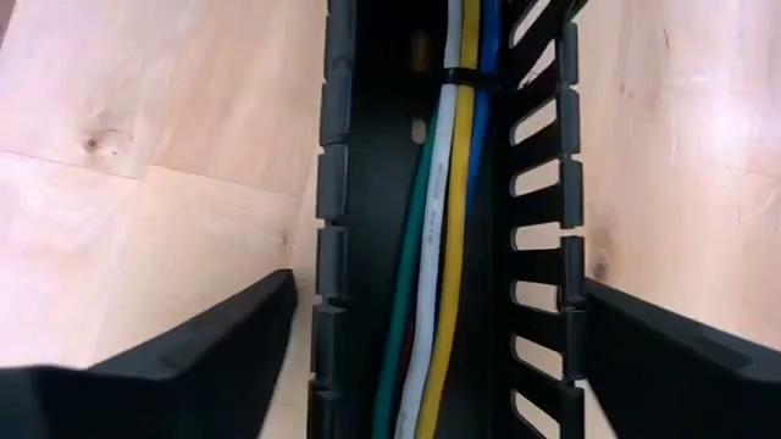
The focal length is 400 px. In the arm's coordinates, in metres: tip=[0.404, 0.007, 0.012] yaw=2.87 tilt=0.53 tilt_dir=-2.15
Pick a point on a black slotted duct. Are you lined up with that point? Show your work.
Black slotted duct: pixel (488, 270)
Spot straight below the gripper: (430, 293)
Offset right in the picture ~ 0.018 m
Offset up in the picture ~ 0.007 m
Picture right, in the arm's axes = (cos(yaw), sin(yaw)) = (cos(2.87), sin(2.87)) = (-0.963, 0.268)
Picture up, in the arm's axes = (-sin(yaw), cos(yaw)) = (-0.268, -0.963)
Move = offset right * picture right + offset up * picture up = 0.018 * (-0.963, 0.268) + 0.007 * (-0.268, -0.963) = (-0.019, -0.002) m
Target = tip + move = (0.404, 0.007) + (-0.019, -0.002) = (0.385, 0.005) m
Length of the move = sqrt((-0.019)**2 + (-0.002)**2) = 0.019 m
Lined up (within 0.02 m)? 0.019 < 0.02, so yes
